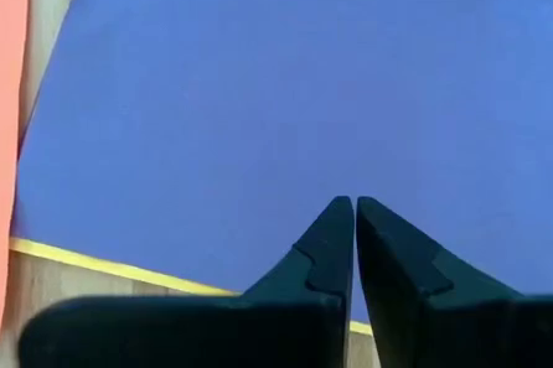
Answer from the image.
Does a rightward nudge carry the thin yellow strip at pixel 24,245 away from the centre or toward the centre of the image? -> toward the centre
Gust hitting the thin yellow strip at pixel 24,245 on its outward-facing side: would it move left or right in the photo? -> right
